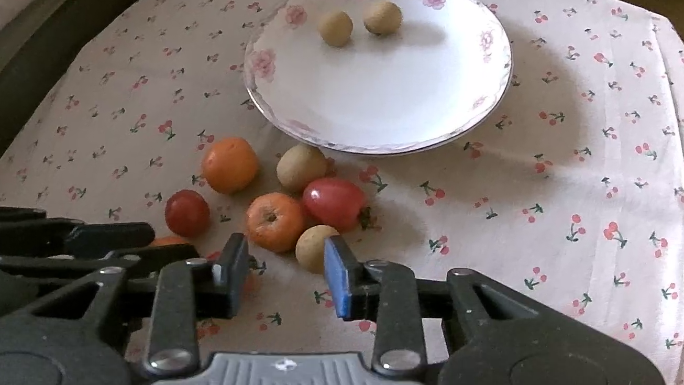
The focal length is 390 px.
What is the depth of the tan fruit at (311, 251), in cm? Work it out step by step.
True span: about 2.6 cm
Endpoints: (305, 269), (323, 225)
Span in the image = sqrt((323 - 305)^2 + (269 - 225)^2) = 48 px
Depth = focal length * true span / span in the image = 390 * 2.6 / 48 = 21.1 cm
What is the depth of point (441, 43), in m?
0.271
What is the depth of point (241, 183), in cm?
23.6
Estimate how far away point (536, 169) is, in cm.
20.7
